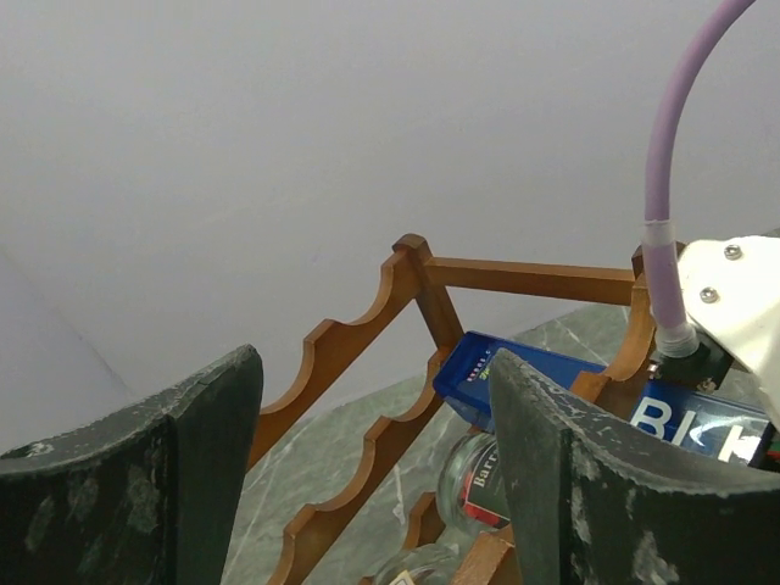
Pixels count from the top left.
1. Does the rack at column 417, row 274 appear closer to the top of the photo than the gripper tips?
Yes.
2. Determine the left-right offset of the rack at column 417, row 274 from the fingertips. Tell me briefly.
Approximately 2.2 cm right.
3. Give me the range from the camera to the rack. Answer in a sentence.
It's about 45.0 cm away.
